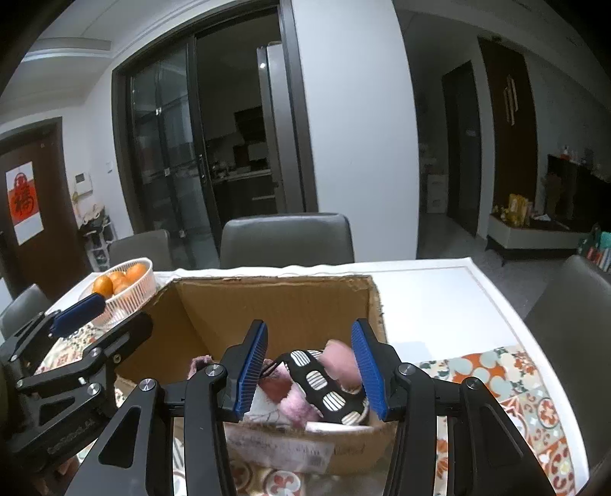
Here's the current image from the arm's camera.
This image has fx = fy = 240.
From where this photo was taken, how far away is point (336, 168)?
Around 4.0 feet.

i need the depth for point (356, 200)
Around 4.2 feet.

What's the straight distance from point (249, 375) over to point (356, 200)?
Around 4.2 feet.

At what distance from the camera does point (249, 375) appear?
Around 0.3 feet.

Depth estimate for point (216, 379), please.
Around 0.2 feet.

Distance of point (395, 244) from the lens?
Around 4.5 feet.

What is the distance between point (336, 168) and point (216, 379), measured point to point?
Around 4.2 feet.

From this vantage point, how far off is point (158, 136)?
Around 4.3 feet.

